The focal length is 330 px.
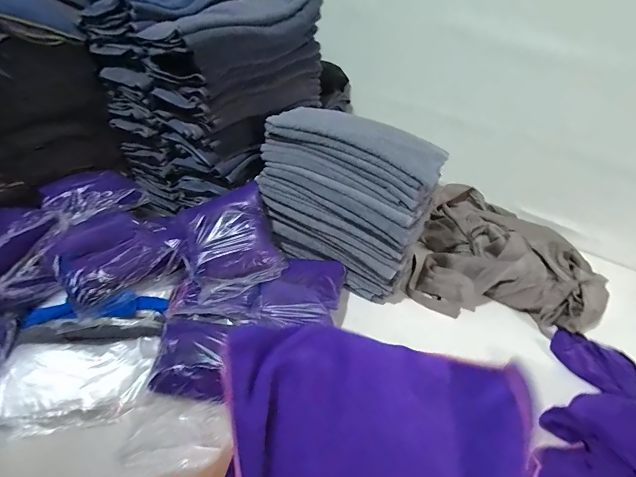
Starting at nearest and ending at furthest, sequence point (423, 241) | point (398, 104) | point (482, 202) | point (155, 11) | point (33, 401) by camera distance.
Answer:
point (33, 401), point (155, 11), point (423, 241), point (482, 202), point (398, 104)

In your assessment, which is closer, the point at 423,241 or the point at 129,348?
the point at 129,348

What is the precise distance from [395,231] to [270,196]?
279 millimetres

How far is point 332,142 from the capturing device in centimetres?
61.8

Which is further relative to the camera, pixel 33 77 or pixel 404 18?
pixel 404 18

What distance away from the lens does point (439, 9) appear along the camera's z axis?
1.185m

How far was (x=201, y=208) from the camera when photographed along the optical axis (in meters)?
0.713

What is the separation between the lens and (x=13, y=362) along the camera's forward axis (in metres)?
0.553

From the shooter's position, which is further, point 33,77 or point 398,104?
point 398,104

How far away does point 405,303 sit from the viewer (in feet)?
2.532

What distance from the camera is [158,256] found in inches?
24.74

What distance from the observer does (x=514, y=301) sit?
0.766m

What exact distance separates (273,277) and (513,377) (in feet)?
1.491

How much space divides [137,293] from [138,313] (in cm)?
3.7

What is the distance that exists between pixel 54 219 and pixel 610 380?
1.116 meters

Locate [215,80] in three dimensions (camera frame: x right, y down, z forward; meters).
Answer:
(-0.188, -0.289, 0.605)

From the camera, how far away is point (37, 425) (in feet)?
1.698

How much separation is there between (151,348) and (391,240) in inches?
19.01

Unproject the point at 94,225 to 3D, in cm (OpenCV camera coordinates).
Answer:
(-44.2, -2.6, 65.6)

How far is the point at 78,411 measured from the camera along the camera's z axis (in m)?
0.526

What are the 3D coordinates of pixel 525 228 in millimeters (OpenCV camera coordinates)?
(598, -29, 957)

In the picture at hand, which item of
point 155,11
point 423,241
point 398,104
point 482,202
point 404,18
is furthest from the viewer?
point 398,104

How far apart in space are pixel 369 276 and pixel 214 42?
531mm
